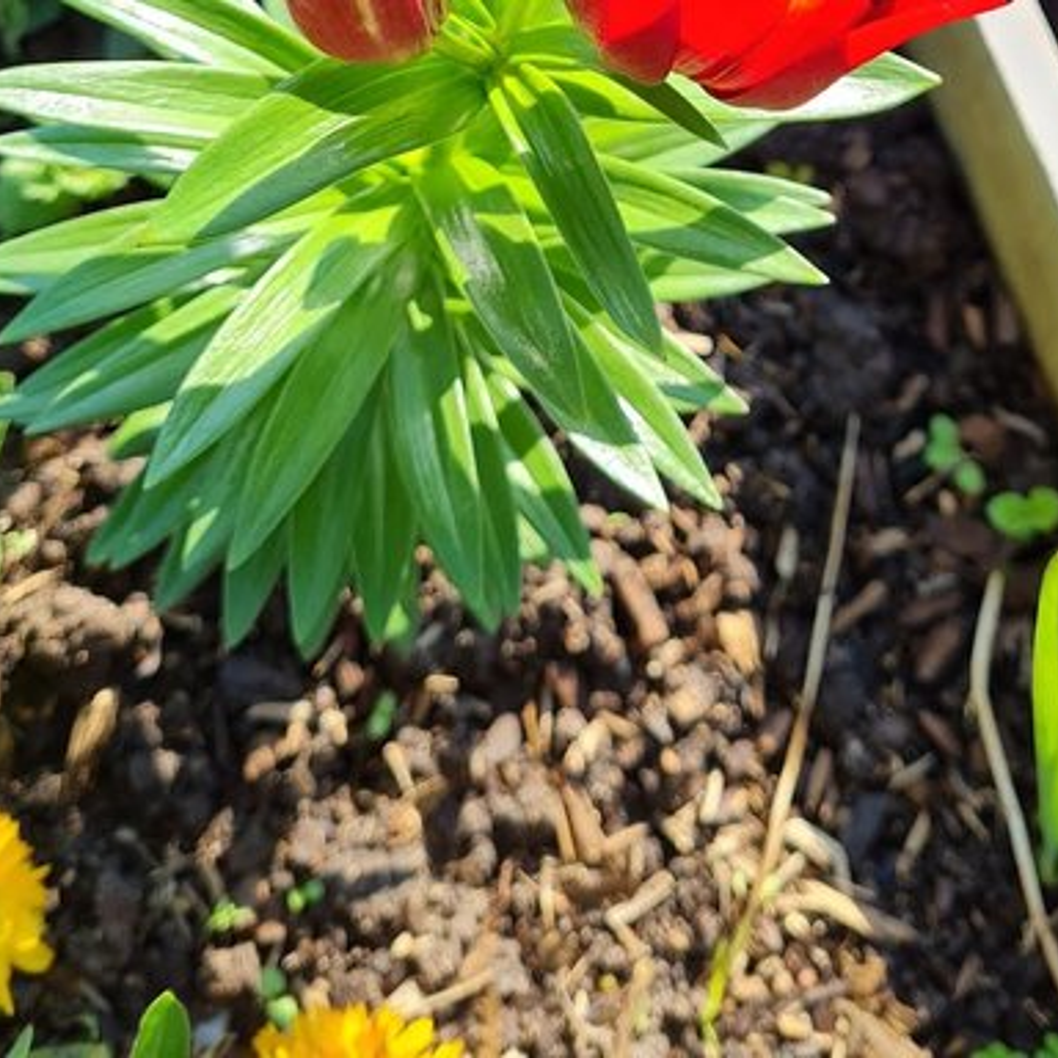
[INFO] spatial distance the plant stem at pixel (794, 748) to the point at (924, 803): 39 mm.
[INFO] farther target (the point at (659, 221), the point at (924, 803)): The point at (924, 803).
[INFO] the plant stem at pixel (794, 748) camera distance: 744 mm.
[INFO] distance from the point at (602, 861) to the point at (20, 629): 162 mm.
